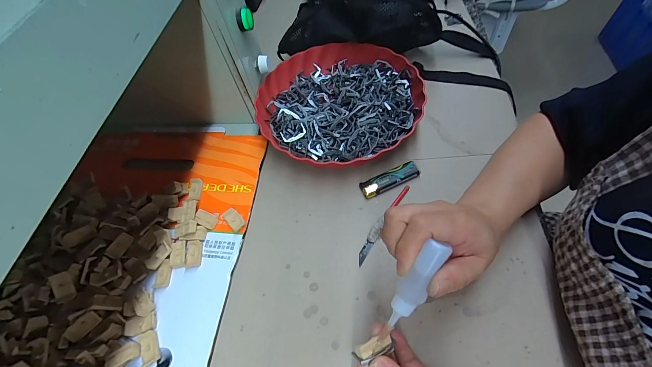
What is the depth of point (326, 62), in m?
0.410
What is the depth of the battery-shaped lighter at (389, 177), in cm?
38.6
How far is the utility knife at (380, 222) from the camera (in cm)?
35.9
